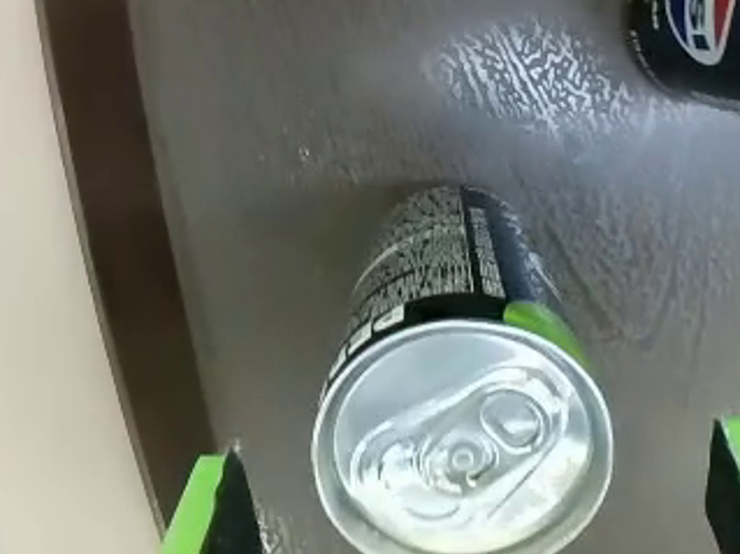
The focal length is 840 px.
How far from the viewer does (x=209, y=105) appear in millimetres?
244

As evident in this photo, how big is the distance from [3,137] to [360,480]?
18.1cm

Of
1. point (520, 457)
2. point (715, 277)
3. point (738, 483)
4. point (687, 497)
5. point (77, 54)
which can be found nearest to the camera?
point (738, 483)

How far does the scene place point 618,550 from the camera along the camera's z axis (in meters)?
0.281

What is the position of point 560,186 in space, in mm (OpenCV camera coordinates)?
(57, -27, 245)

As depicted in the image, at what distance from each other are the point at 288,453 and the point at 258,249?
70 mm

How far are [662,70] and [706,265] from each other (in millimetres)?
68

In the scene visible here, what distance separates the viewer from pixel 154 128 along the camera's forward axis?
0.247m

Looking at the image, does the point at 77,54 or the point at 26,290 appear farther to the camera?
the point at 26,290

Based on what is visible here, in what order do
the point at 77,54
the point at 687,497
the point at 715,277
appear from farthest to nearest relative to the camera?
the point at 687,497 > the point at 715,277 > the point at 77,54

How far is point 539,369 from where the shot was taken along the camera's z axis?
0.134m

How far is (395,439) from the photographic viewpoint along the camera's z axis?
0.458ft

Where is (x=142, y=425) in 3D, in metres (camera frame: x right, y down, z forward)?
(-0.070, 0.046, 0.252)

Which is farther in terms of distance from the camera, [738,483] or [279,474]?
[279,474]

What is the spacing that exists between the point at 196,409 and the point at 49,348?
0.056 metres

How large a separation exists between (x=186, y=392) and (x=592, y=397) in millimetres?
163

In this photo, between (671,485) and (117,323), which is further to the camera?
(671,485)

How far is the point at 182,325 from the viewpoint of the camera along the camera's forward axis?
0.263m

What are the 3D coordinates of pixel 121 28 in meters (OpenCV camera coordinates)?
(-0.075, -0.073, 0.236)

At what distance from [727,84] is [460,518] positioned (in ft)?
0.349

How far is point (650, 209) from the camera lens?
0.805 feet

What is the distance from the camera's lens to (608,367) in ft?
0.856

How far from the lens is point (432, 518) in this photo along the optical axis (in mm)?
144
